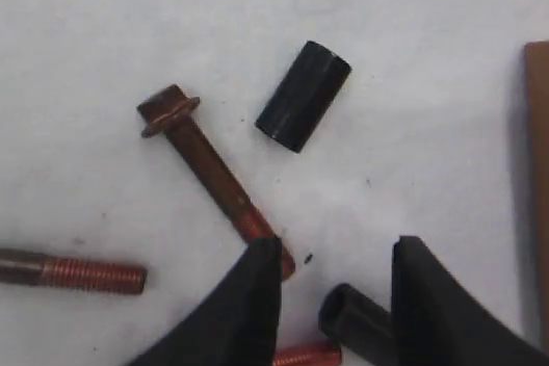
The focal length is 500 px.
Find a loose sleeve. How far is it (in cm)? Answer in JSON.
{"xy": [358, 320], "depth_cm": 16.8}
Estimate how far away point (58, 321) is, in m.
0.156
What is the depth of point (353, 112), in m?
0.173
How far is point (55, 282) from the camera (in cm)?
15.2
